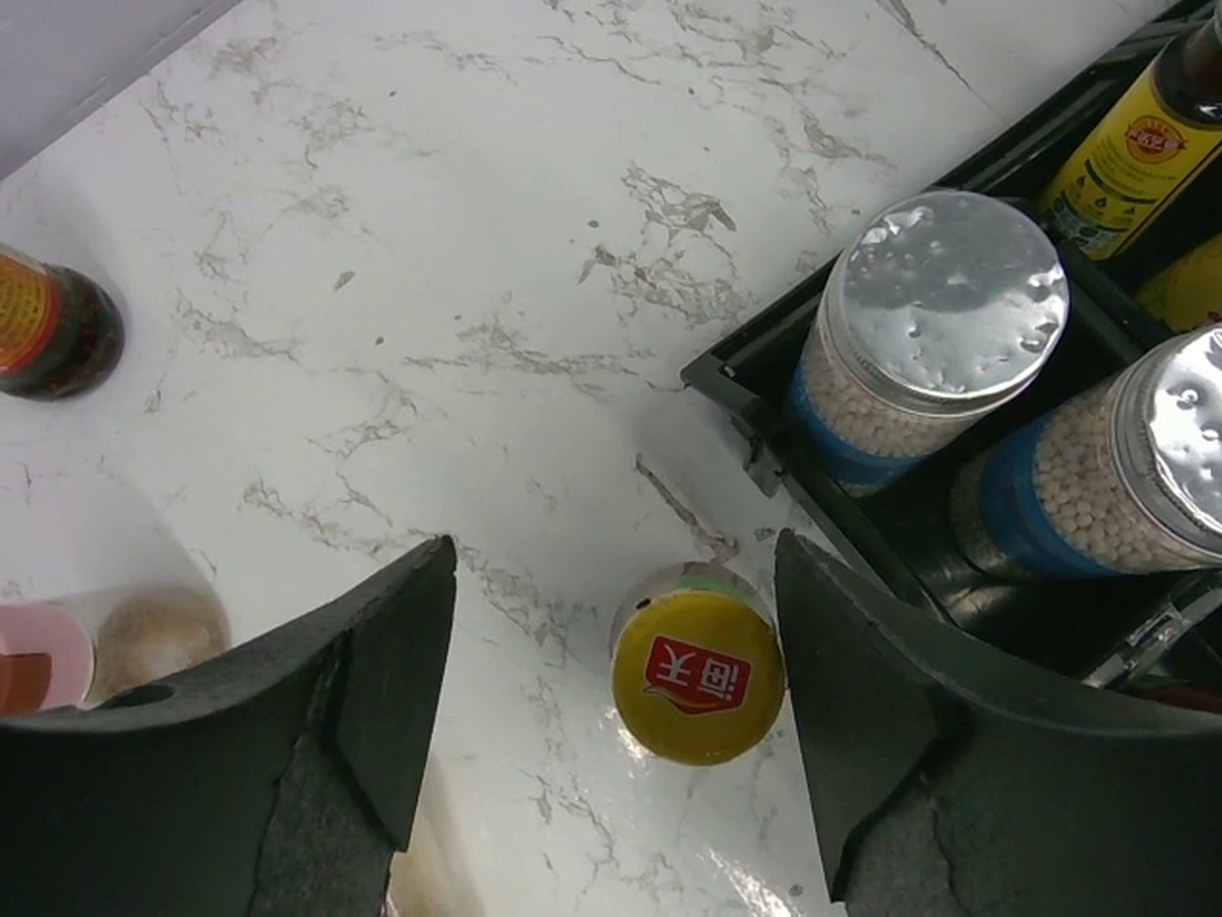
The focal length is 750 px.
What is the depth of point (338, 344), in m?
0.363
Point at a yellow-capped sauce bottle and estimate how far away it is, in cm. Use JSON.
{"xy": [62, 325], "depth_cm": 33.3}
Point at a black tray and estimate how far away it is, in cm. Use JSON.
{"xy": [1033, 610], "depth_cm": 31.3}
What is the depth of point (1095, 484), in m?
0.214
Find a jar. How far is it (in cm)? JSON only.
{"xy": [944, 306], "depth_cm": 18.5}
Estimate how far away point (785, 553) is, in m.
0.144
